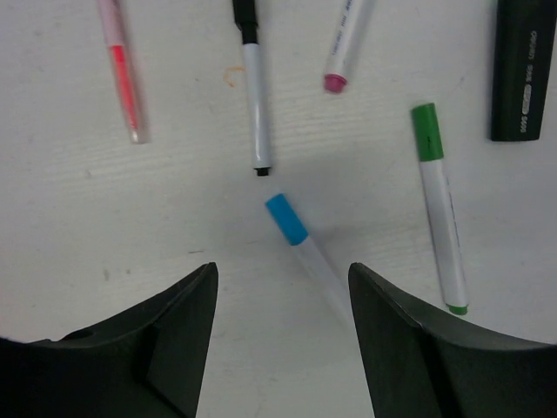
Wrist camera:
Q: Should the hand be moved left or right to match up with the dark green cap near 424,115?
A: Right
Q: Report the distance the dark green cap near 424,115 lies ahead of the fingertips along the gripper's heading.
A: Around 7.7 cm
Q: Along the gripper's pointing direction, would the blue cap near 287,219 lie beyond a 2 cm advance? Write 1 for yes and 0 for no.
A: 1
